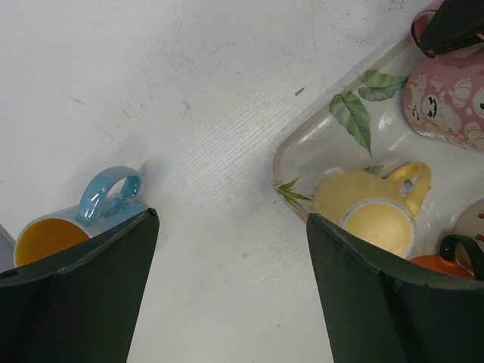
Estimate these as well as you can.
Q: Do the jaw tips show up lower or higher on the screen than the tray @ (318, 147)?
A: The jaw tips are lower in the photo.
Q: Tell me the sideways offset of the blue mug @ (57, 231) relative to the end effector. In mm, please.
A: Looks like 167 mm to the left.
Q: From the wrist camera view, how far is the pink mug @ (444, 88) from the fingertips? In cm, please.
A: 19.6 cm away.
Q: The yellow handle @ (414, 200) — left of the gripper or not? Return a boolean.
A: false
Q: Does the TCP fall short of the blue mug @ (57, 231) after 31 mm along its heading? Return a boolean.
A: true
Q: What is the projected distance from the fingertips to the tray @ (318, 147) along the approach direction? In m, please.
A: 0.153 m ahead.
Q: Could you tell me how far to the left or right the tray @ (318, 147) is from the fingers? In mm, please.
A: Probably 87 mm to the right.
